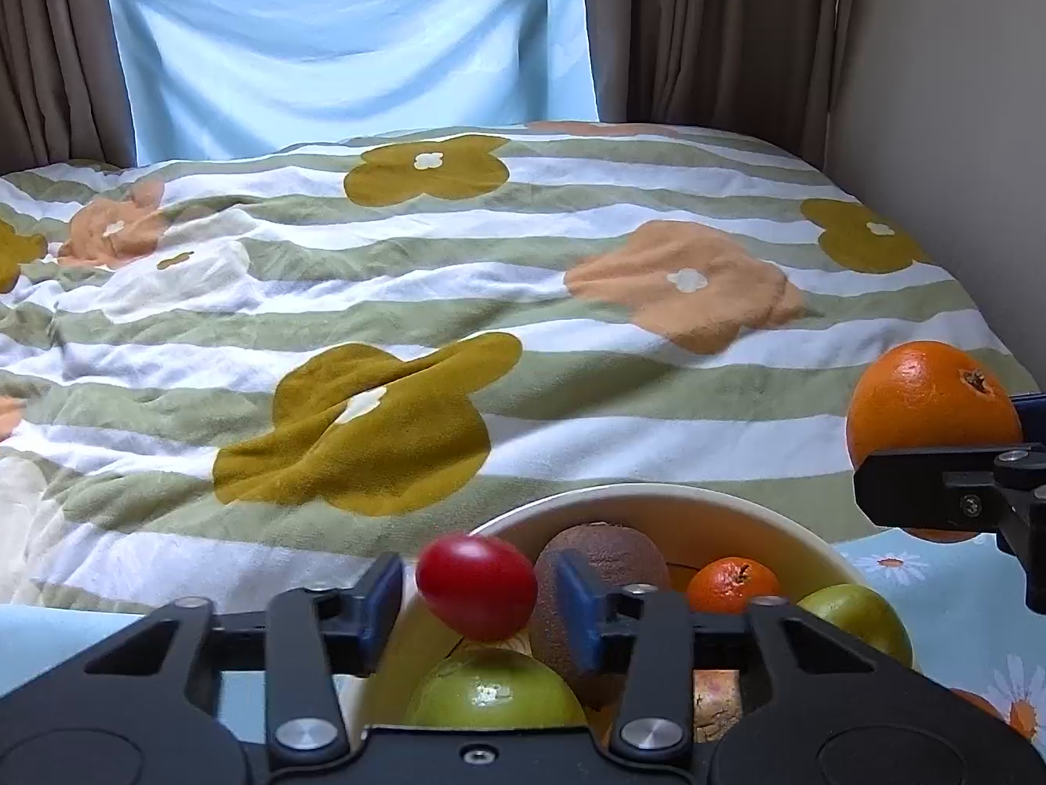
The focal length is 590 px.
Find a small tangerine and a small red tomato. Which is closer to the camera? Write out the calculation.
Small tangerine: at (731, 583), depth: about 18.4 cm
Small red tomato: at (477, 596), depth: about 13.7 cm
Depths: 13.7 < 18.4
Closer to the camera: small red tomato
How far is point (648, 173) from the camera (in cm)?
84.5
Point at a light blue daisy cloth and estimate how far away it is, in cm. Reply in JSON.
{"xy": [959, 596], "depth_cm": 19.6}
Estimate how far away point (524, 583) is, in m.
0.14
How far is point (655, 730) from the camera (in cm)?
6.2
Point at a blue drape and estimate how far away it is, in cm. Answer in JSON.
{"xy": [348, 8], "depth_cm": 102.3}
